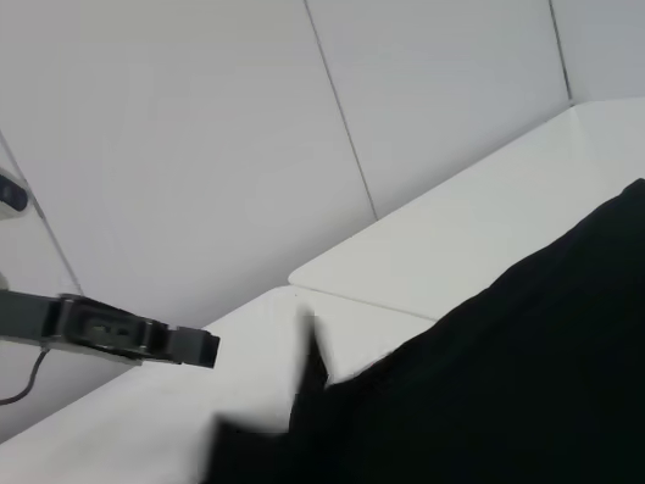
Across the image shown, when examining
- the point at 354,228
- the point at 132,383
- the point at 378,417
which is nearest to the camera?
the point at 378,417

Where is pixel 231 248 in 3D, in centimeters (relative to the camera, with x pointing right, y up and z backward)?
(-11.2, -0.7, -90.2)

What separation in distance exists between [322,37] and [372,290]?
0.344m

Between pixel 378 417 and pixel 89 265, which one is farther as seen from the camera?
pixel 89 265

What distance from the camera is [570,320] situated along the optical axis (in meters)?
0.574

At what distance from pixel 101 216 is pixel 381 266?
314mm

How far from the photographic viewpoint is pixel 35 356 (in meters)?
0.803

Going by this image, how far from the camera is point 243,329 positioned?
2.584 feet

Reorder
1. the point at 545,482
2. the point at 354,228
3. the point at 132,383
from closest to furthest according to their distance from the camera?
the point at 545,482 → the point at 132,383 → the point at 354,228

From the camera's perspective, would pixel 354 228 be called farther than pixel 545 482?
Yes

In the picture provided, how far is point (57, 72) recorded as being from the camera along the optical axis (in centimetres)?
77.8

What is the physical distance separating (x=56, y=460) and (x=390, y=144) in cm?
57.1

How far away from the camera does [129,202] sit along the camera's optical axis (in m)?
0.834

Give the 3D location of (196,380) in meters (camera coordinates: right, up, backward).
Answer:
(-0.121, -0.134, -0.711)

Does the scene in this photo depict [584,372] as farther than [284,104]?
No

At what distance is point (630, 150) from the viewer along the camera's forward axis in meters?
0.874

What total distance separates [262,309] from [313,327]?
111 millimetres

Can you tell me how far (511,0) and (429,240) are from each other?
16.51 inches

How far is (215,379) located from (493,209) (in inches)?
14.96

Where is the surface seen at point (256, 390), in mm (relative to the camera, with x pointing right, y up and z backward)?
(-58, -132, -649)

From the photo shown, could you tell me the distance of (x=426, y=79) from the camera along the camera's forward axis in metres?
1.003

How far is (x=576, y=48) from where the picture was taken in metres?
1.080

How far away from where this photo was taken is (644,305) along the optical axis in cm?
55.6
